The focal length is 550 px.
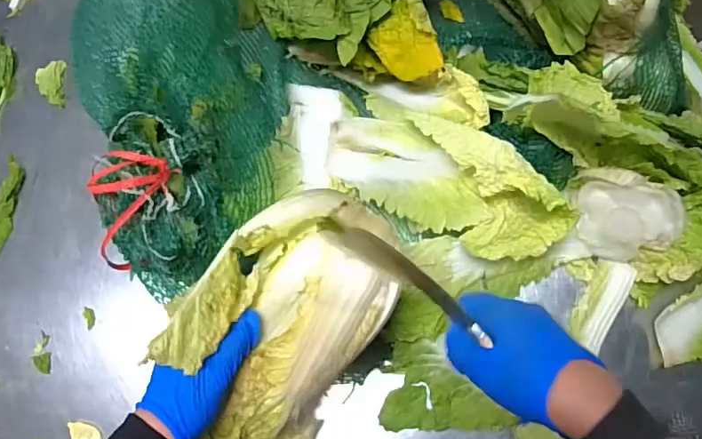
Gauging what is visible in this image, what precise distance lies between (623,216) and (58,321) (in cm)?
56.1

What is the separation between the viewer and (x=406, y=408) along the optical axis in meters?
0.469

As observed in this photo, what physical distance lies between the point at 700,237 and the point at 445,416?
0.944 ft

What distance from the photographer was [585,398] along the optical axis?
28.1 cm

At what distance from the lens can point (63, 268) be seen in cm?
52.0

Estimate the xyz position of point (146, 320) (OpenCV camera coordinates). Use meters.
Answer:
(-0.200, 0.094, 0.501)

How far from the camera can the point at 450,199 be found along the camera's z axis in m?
0.466

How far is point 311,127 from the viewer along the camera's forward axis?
1.754 ft

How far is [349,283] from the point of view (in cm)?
37.0

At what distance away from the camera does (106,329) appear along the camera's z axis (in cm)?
50.0

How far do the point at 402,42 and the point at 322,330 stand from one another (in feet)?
0.882

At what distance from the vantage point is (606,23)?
0.431m

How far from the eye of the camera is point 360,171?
50.2 cm

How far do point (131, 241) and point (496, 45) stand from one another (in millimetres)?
397

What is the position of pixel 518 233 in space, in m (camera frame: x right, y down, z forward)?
(0.141, 0.008, 0.449)

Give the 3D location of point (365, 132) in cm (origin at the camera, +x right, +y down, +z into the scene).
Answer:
(1.3, -8.0, 49.3)
